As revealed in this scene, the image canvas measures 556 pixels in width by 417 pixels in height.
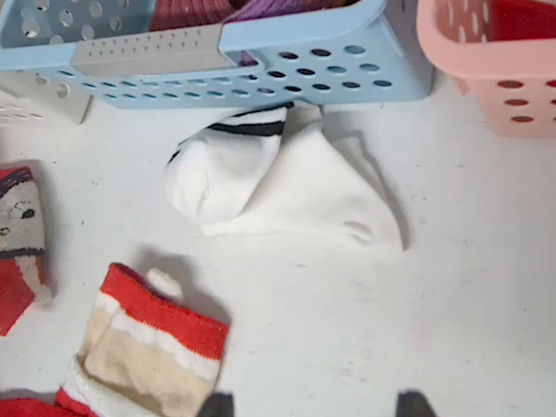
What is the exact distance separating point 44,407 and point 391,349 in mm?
177

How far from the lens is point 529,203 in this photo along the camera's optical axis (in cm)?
22.0

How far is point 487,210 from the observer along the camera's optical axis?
0.744 ft

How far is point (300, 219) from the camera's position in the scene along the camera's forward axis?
0.832ft

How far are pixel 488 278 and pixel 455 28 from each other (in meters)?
0.092

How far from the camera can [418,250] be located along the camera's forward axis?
237mm

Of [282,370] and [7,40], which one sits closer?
[282,370]

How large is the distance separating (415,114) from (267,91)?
0.231 ft

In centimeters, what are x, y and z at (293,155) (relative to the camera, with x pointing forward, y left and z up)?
(24.8, -0.7, 2.3)

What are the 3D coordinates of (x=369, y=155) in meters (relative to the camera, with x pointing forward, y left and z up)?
(0.257, -0.043, 0.024)

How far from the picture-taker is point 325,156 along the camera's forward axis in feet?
0.809

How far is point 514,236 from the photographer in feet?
0.721

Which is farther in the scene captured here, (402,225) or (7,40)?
(7,40)

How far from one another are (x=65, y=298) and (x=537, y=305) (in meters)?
0.240

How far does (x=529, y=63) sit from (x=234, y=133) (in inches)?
5.94

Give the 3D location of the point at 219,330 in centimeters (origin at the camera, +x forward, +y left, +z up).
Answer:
(26.7, 2.5, -4.8)

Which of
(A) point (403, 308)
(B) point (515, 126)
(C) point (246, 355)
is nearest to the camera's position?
(B) point (515, 126)

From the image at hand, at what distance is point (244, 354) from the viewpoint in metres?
0.264

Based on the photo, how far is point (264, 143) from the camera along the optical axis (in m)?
0.253

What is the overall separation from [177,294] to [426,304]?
11.7 cm

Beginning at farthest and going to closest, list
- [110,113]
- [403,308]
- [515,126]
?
1. [110,113]
2. [403,308]
3. [515,126]

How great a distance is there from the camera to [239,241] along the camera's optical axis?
28.0 centimetres
